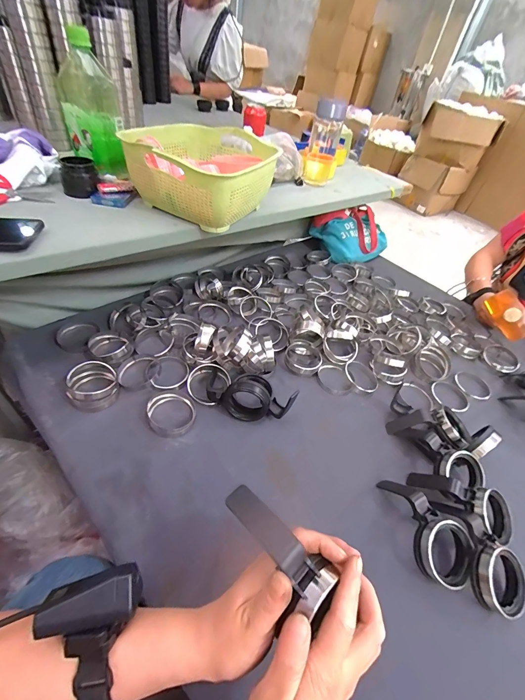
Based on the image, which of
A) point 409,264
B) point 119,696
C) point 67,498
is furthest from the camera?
point 409,264

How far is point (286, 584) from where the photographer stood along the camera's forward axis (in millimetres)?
212

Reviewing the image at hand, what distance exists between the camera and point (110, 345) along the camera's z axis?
598mm

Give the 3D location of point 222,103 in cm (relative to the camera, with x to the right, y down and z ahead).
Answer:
(-19.5, -121.0, 152.0)

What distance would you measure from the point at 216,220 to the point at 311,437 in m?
0.39

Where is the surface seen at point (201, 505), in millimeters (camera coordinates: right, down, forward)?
(-81, 207, 411)

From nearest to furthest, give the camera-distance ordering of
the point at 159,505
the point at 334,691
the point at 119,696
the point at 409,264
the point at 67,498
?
1. the point at 334,691
2. the point at 119,696
3. the point at 159,505
4. the point at 67,498
5. the point at 409,264

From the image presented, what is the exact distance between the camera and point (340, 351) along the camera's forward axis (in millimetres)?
643

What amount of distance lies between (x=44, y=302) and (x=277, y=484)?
555 millimetres

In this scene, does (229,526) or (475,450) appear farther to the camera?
(475,450)

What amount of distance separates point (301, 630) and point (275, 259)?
787 mm

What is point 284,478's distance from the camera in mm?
451

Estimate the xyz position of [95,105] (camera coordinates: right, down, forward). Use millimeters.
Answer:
(-333, -486, 617)

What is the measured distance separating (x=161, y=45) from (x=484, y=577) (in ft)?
6.50

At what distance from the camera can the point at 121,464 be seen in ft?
1.41

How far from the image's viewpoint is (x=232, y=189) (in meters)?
0.49

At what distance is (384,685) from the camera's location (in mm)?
323

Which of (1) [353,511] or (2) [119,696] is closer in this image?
(2) [119,696]

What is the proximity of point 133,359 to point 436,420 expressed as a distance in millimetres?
523

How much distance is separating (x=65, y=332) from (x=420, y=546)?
2.159 feet

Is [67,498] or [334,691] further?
[67,498]

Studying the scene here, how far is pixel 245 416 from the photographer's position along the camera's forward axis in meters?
0.49

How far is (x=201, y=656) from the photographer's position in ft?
0.74
